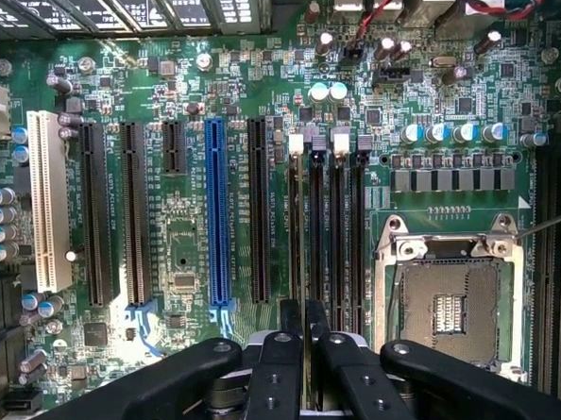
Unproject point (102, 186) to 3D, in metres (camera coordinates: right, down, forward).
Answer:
(-0.089, -0.012, 0.183)

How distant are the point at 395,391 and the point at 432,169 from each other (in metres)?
0.132

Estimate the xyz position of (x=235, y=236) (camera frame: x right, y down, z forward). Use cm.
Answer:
(-2.3, 1.3, 18.9)

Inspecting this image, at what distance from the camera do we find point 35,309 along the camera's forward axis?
0.184 meters

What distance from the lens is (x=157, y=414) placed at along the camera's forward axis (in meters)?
0.084

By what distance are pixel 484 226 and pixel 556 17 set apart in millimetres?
109

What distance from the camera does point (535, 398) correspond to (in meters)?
0.080

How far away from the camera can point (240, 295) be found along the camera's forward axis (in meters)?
0.192

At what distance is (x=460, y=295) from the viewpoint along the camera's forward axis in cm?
19.2

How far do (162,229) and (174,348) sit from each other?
6.3cm

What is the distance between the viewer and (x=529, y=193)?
191 millimetres

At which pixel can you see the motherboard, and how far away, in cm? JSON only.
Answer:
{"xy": [183, 252], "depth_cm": 19.0}

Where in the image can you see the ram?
(306, 355)

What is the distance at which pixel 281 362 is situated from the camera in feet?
0.323

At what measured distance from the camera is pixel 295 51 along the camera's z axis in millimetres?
184

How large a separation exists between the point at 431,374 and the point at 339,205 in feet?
0.339
